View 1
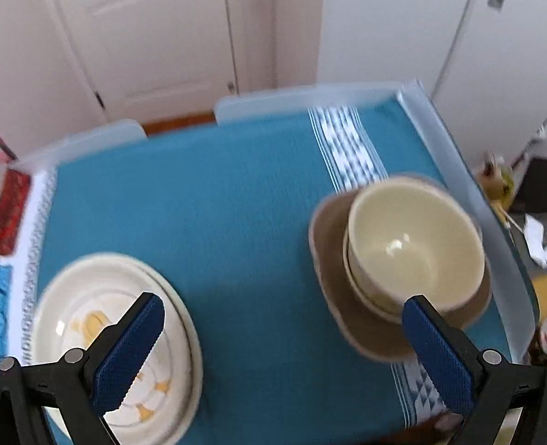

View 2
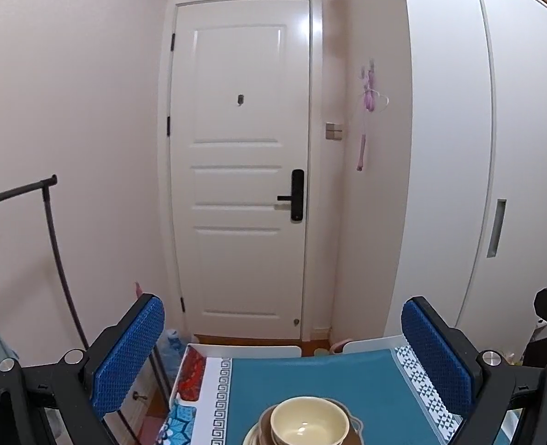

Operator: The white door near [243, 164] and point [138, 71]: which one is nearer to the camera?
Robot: Point [138, 71] is closest.
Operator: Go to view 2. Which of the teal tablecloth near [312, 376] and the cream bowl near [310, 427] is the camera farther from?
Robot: The teal tablecloth is the farther one.
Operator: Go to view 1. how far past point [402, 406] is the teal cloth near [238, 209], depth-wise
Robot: Around 90 millimetres deeper.
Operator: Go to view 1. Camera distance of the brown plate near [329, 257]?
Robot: About 202 millimetres.
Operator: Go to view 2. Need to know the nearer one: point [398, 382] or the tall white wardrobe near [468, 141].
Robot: Point [398, 382] is in front.
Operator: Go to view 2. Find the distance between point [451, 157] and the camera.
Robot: 650 millimetres from the camera.
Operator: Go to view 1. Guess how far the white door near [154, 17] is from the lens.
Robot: I'd estimate 819 millimetres.
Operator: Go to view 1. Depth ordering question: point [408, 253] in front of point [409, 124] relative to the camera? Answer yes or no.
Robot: yes
